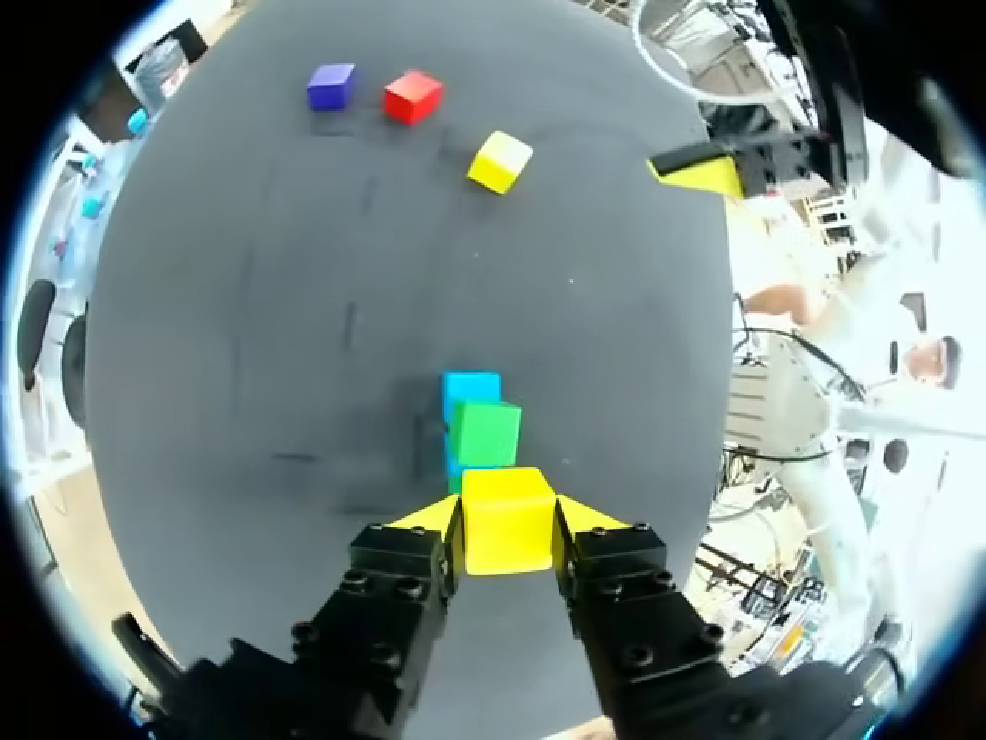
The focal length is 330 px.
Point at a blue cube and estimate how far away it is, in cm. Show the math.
Location: (459, 386)
Edge pixels: (442, 397), (499, 397)
Size in pixels = 499 - 442 = 57 px
Actual size ≈ 3.3 cm
Distance = focal length * actual size / size in pixels = 330 * 3.3 / 57 = 19.1 cm
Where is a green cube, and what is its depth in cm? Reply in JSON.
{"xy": [484, 432], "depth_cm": 15.7}
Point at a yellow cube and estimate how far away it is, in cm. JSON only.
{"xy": [498, 165], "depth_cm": 18.0}
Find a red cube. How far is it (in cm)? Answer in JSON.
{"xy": [416, 104], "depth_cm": 15.9}
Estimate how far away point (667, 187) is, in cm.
27.1
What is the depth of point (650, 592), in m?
0.054
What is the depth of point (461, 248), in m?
0.206
